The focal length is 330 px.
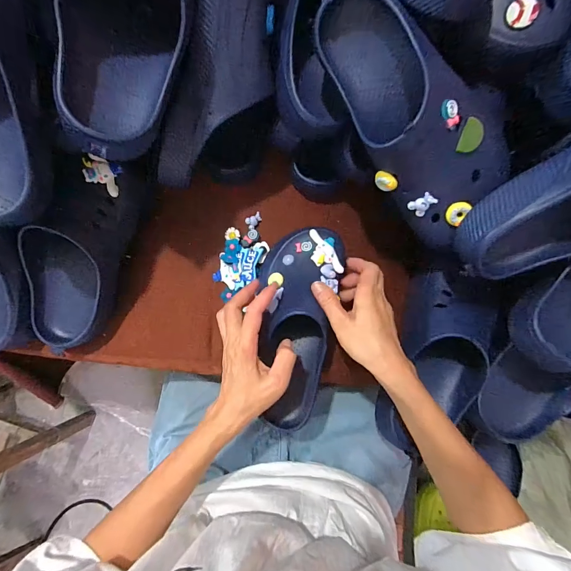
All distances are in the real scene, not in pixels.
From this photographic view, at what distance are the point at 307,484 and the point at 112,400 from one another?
2.726 ft

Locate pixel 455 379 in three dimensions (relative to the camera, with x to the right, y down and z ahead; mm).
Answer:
(214, 119, 439)

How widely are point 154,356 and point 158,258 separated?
13.8cm

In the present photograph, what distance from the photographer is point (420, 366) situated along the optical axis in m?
0.47

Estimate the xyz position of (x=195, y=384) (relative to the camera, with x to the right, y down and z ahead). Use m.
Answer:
(-0.149, 0.163, 0.539)

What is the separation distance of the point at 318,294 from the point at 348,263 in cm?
6.8

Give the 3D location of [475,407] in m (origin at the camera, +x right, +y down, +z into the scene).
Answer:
(0.236, 0.152, 0.436)

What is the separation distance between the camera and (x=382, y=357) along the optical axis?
0.34 meters

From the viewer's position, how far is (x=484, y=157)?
0.34 m

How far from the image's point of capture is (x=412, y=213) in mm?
372

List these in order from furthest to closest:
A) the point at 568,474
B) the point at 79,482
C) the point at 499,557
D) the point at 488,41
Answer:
the point at 79,482 → the point at 568,474 → the point at 488,41 → the point at 499,557

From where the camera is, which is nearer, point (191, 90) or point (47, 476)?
point (191, 90)

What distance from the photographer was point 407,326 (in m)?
0.48

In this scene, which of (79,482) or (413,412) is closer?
(413,412)

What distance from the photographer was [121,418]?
105.0 centimetres

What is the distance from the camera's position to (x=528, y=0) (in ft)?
1.08

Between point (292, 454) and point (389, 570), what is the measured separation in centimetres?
20.3

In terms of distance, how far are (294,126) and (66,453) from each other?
1.16 meters

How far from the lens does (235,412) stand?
1.129 ft

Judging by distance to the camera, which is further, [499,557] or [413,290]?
[413,290]

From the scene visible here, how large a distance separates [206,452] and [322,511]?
197mm

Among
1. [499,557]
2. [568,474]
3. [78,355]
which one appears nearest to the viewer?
[499,557]

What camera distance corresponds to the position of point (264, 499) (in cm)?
42.1
